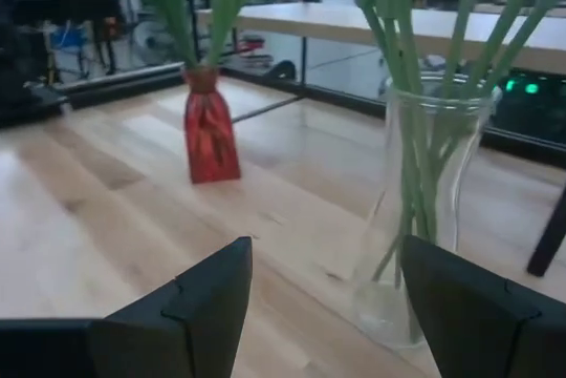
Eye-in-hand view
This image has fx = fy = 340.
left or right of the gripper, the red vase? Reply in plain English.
Horizontally, the red vase is offset from the gripper to the left.
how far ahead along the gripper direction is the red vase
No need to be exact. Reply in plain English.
The remaining forward travel before the fingers are even with the red vase is 229 millimetres.
